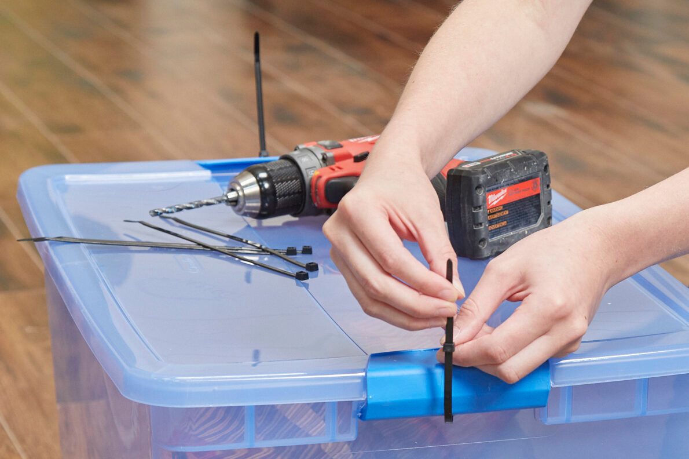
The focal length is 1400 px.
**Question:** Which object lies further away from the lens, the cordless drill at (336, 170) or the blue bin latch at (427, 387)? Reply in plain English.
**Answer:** The cordless drill lies farther out.

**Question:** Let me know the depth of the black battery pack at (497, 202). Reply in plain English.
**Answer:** Somewhere near 37.3 inches.

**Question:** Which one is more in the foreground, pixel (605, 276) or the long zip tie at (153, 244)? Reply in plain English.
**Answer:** Pixel (605, 276), I think.

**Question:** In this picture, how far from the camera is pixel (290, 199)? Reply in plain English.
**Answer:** Depth: 39.4 inches.

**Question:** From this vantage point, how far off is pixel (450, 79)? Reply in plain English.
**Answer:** 36.8 inches, roughly.

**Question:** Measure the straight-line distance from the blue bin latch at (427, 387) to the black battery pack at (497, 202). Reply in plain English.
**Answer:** They're about 7.7 inches apart.

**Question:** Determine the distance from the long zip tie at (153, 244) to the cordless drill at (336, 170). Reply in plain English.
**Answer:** I'd say 6.1 inches.

